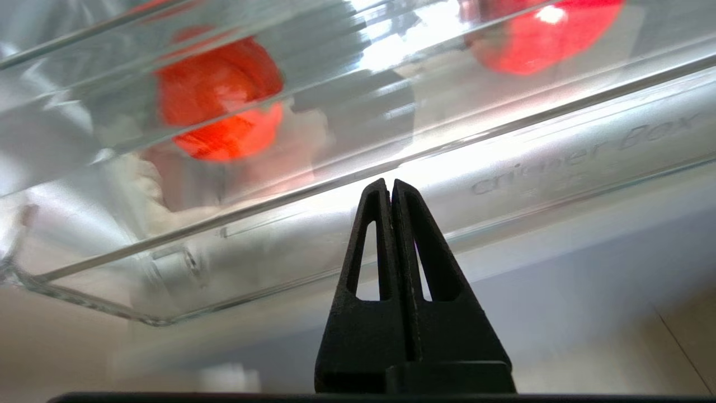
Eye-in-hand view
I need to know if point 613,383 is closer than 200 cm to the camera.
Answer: yes
